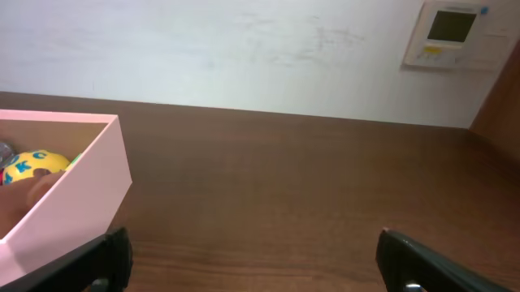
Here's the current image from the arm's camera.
**Question:** Along the gripper's pointing direction, would the yellow lettered ball located at column 41, row 159 lie beyond a 10 cm advance? Yes or no?
**Answer:** yes

**Question:** Could you work out how far sideways the hand has to go to line up with the yellow lettered ball located at column 41, row 159? Tell me briefly.
**Answer:** It's 24.1 cm left.

**Question:** How much do the fingers need to go left or right to get in line with the box located at column 67, row 219? Tell me briefly.
**Answer:** My estimate is 16.1 cm left.

